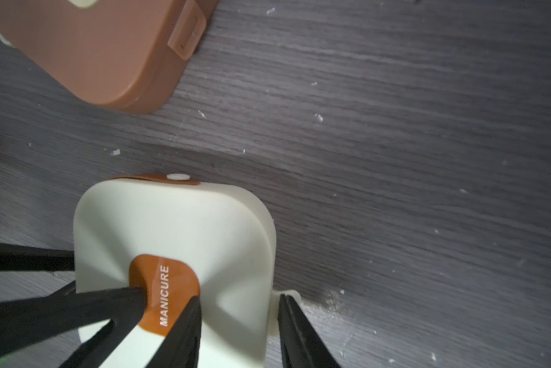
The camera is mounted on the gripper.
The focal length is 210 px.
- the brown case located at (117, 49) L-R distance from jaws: left by 59mm
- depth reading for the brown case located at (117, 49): 91mm
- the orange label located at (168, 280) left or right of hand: left
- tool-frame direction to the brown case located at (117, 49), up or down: up
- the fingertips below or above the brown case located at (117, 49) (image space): below
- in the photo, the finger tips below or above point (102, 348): above
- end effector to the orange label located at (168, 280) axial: 6mm
